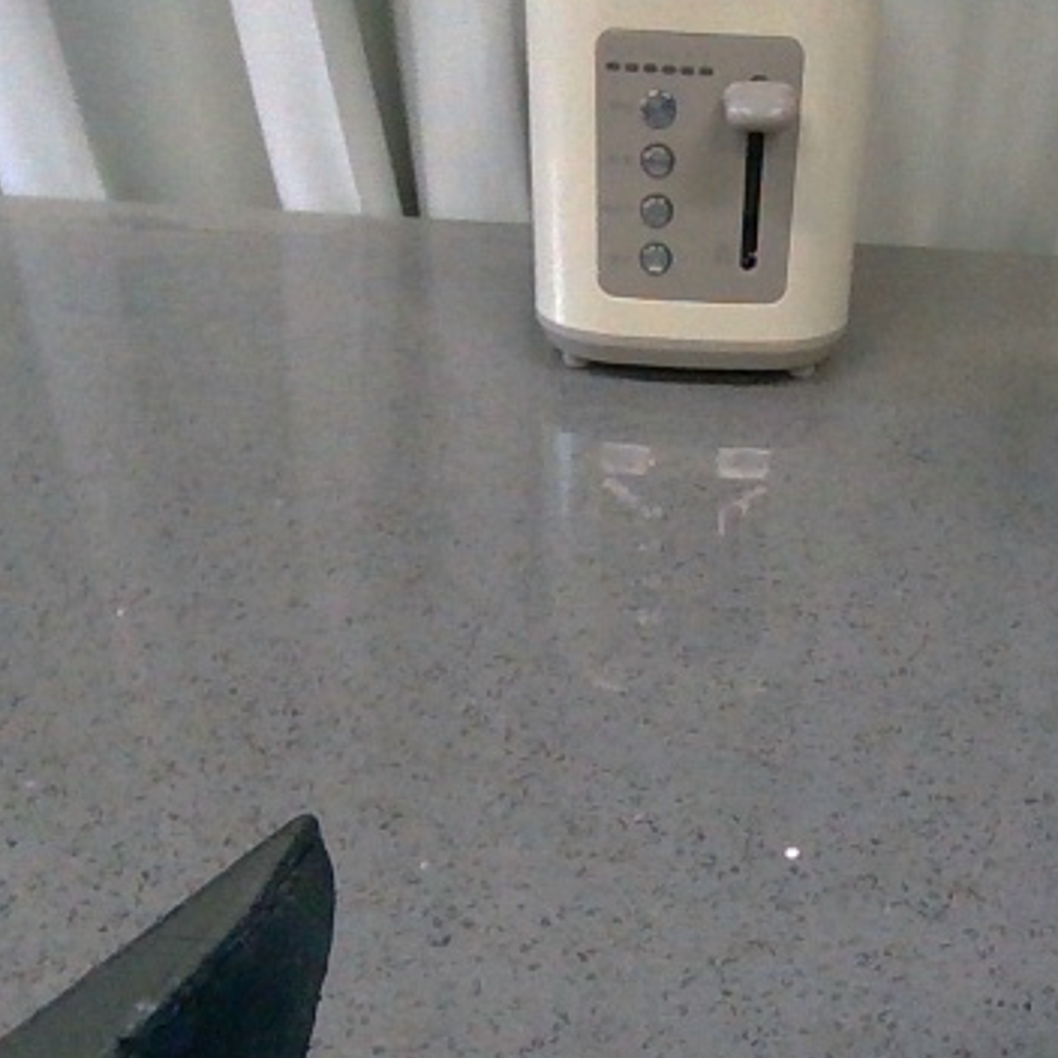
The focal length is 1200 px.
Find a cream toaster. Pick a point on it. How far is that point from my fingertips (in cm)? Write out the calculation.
Where the fingertips would meet: at (813, 862), depth ≈ 10.2 cm
Cream toaster: at (698, 49), depth ≈ 48.4 cm
Ahead = object depth - fingertip depth = 48.4 - 10.2 = 38.2 cm
Right of the fingertips ≈ -1.3 cm
Down from the fingertips ≈ -24.8 cm
Total distance = sqrt(ahead^2 + right^2 + down^2) = sqrt(38.2^2 + (-1.3)^2 + (-24.8)^2) = 45.6 cm
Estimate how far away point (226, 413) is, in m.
0.529
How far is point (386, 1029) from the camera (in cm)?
25.9
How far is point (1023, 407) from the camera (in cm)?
56.4
